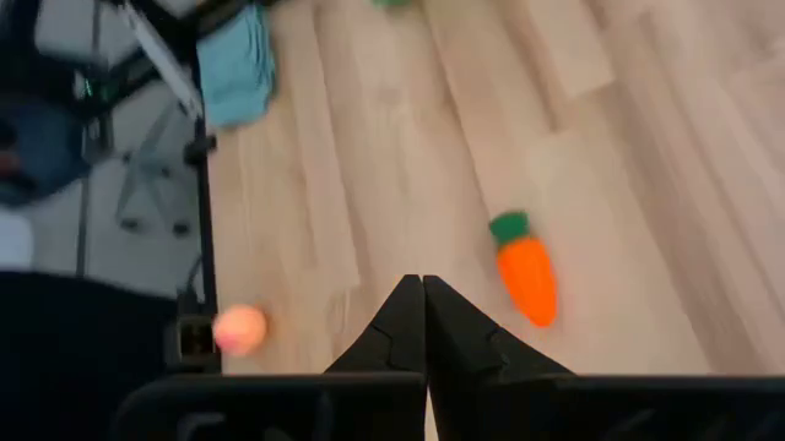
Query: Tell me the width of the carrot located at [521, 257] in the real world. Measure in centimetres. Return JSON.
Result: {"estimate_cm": 3.8}
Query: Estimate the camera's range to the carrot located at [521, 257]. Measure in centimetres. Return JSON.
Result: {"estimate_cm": 31.0}
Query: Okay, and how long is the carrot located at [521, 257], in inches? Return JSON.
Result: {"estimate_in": 3.6}
